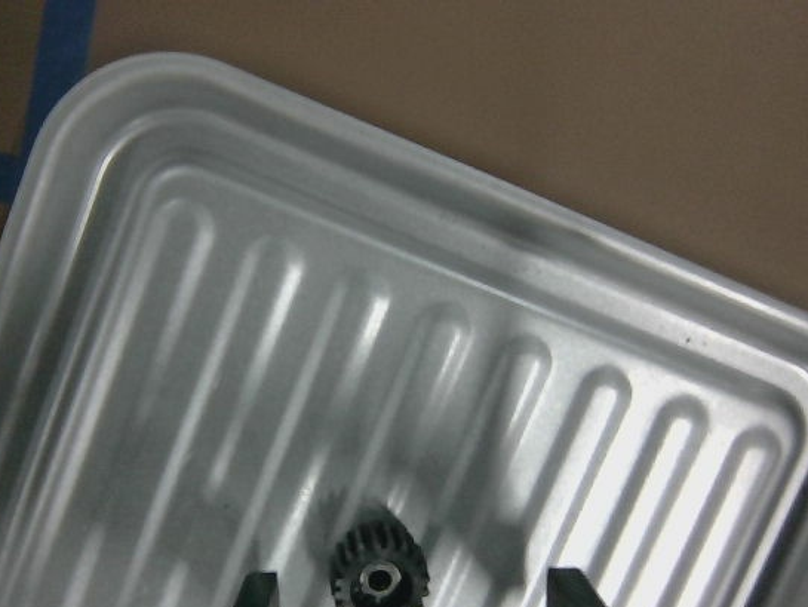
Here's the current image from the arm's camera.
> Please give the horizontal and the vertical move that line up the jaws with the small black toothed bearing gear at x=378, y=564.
I'd say 0.8 centimetres left and 1.3 centimetres up.
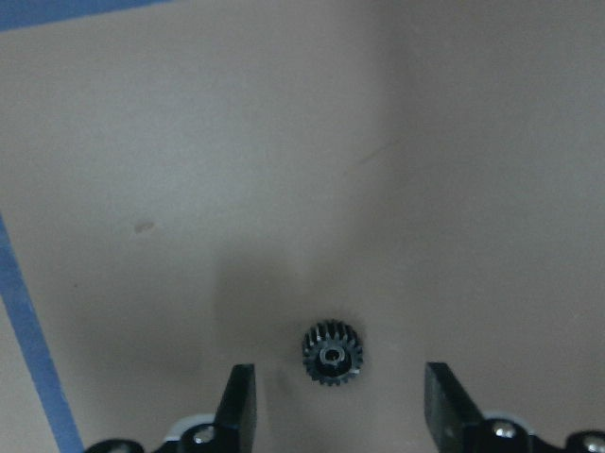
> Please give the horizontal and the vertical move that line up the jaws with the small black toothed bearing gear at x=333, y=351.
I'd say 0.2 centimetres left and 1.2 centimetres up.
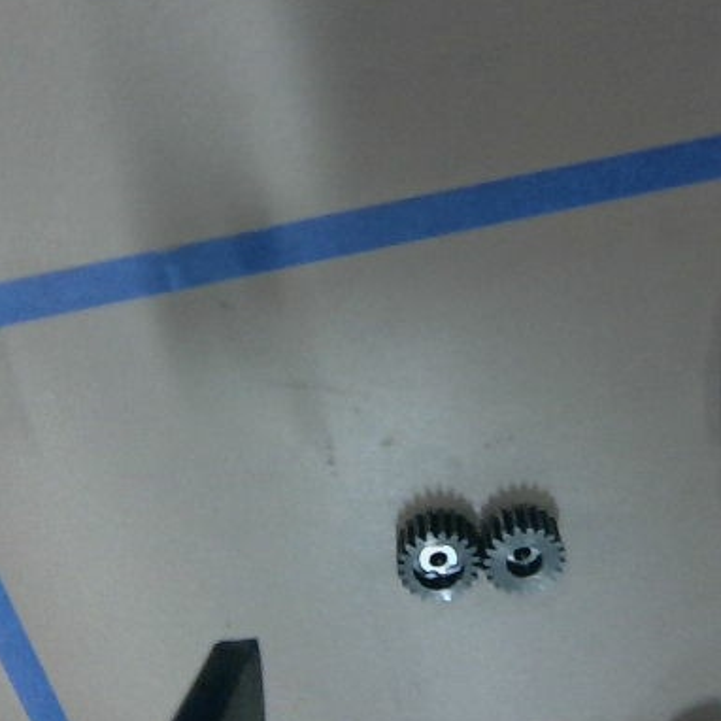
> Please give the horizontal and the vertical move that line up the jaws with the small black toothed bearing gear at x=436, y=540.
I'd say 1.8 centimetres left and 0.0 centimetres up.
